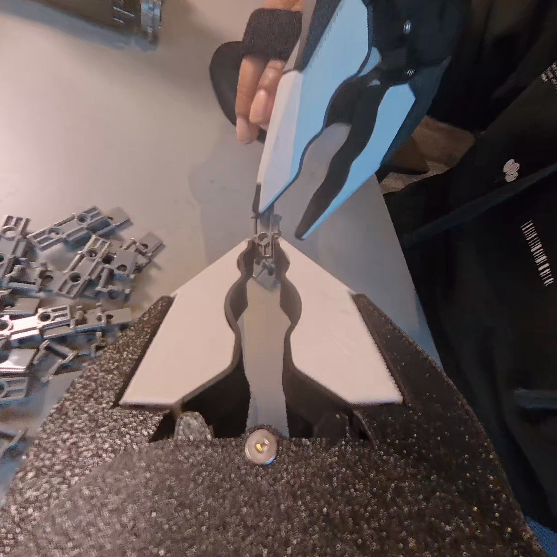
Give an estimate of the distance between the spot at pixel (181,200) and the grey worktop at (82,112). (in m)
0.096 metres
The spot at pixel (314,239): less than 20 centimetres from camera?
nope
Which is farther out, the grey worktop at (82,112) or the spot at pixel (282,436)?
the grey worktop at (82,112)
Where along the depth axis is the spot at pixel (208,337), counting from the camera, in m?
0.080 metres
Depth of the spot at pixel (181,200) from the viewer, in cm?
20.2 centimetres
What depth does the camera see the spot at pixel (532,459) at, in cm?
20.0 centimetres
